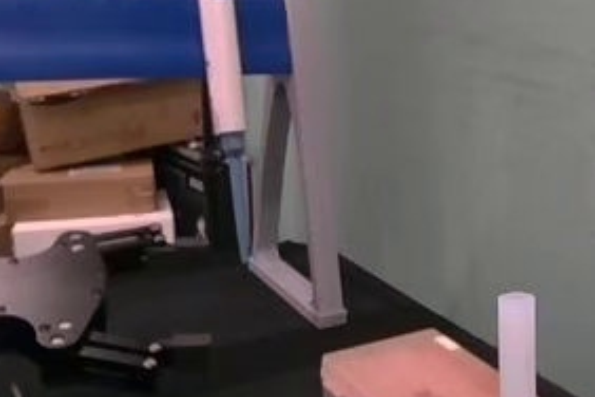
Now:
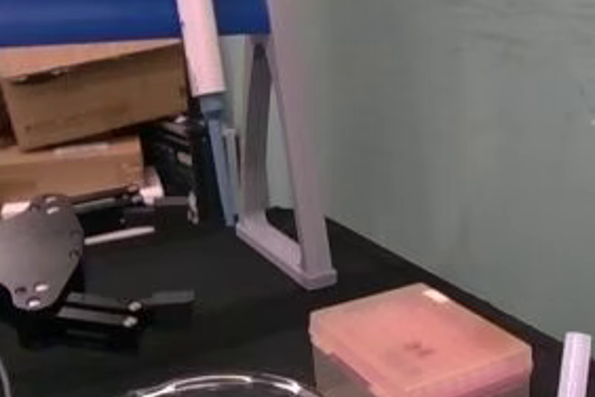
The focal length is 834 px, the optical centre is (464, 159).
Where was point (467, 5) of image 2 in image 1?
[483, 47]
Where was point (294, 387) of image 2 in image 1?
out of view
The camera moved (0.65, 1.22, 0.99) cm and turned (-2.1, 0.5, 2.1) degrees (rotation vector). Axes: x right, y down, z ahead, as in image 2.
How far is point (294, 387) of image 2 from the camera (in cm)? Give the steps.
Same point in image 1: out of view, so can't triangulate
Depth by eye ~ 29.8 cm
